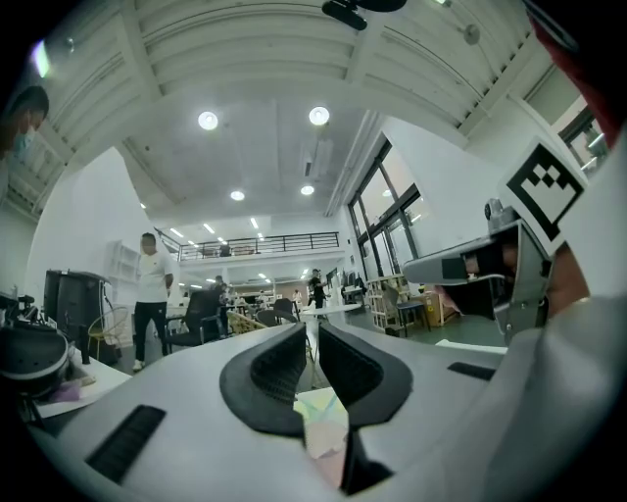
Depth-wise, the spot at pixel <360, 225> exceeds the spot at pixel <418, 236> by 2.57 meters.
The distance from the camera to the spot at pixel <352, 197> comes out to 5.69 meters.
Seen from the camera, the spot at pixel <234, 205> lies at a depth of 6.17 meters.
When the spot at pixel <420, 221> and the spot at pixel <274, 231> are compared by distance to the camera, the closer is the spot at pixel <420, 221>.
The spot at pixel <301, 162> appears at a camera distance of 4.65 meters.
